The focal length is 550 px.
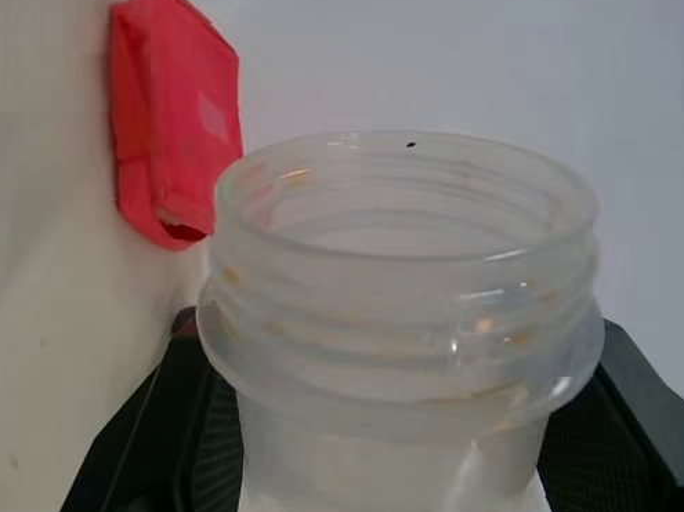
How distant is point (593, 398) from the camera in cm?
6.8

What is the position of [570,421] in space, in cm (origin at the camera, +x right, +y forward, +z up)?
(3.0, 7.3, -2.2)

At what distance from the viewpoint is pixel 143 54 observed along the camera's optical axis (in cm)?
36.0

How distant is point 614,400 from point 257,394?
0.043m

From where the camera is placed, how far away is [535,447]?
76 millimetres

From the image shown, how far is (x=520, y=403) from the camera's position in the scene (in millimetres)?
67

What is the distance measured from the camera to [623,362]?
0.226ft

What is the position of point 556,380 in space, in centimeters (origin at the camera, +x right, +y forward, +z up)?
(2.7, 6.9, -1.5)

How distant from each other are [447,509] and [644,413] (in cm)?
2.9

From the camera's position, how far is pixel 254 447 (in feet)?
0.242

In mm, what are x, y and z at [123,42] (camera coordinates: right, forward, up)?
(-146, 362, 143)

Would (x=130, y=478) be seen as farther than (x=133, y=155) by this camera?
No

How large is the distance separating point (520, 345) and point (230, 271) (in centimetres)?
3.8

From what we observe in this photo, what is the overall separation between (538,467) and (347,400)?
0.113 feet

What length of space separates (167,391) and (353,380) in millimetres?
22

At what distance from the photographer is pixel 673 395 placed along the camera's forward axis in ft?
0.214

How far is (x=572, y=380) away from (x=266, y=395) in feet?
0.126

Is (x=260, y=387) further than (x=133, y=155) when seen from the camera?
No

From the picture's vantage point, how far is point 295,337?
66 mm

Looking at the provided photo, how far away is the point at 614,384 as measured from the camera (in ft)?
0.217
